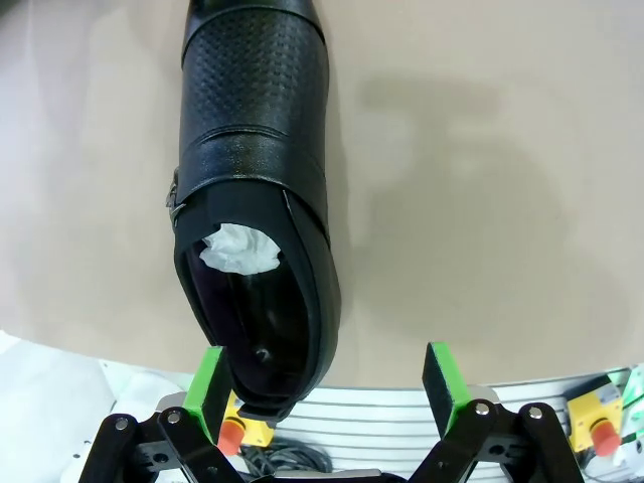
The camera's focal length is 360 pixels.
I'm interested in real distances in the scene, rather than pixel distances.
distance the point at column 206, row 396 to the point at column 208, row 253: 8.4 cm.
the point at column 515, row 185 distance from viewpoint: 20.0 cm.
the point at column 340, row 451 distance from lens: 49.5 cm.
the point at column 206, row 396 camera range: 10.5 cm.
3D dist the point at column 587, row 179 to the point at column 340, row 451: 48.7 cm.
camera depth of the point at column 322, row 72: 17.5 cm.
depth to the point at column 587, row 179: 18.7 cm.
